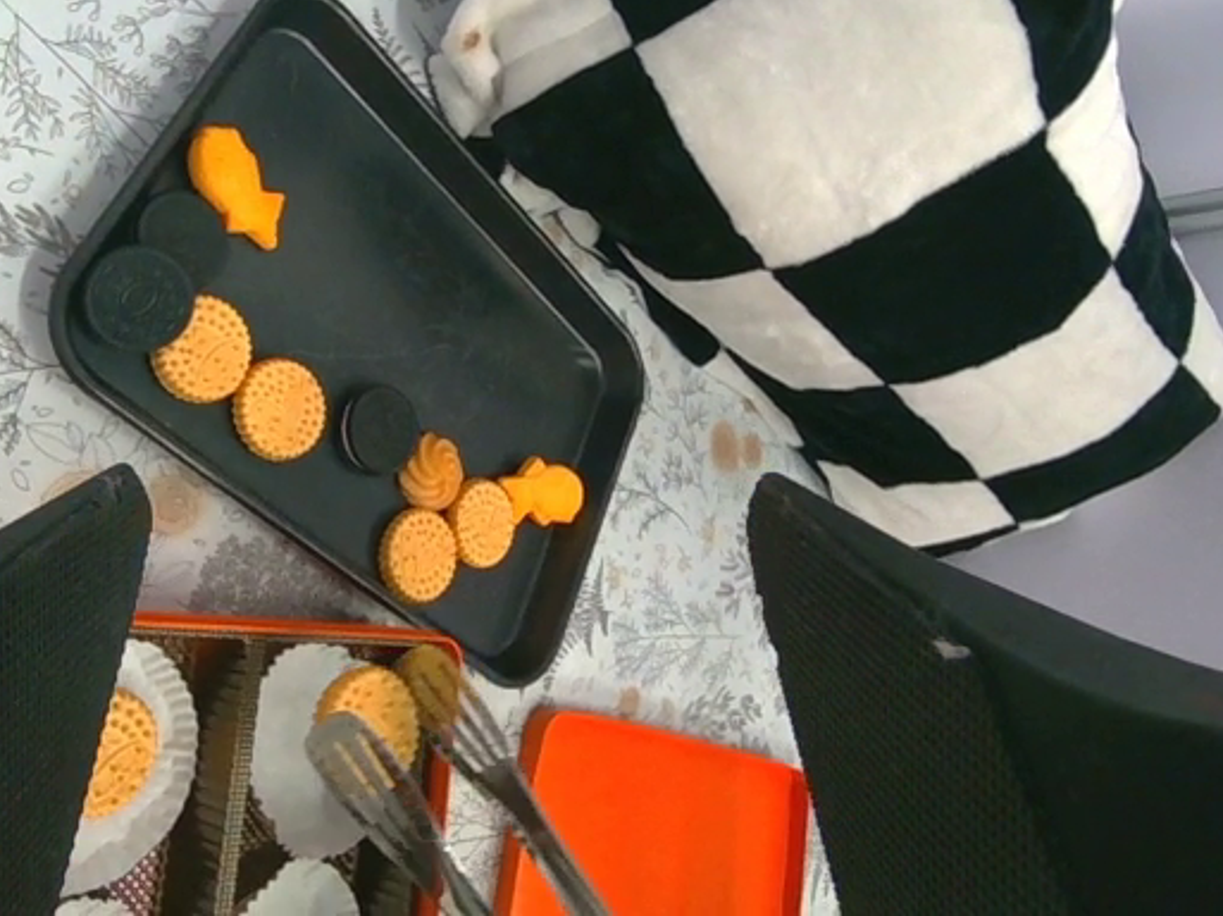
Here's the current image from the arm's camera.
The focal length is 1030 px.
With zero at the image's left edge, would a horizontal ruler reading at the round orange cookie at (420, 552) exceed one at the orange fish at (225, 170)? yes
Taking x to grow rightward, would the offset dx = x_centre - x_object for the orange fish be negative or positive? positive
To push the small orange cookie at (203, 361) out of the shot without it ever being centred, should the camera turn right or left? right
Measuring in pixels up from the bottom edge of the photo, is the orange fish at a greater height than the small orange cookie at (203, 361)? yes
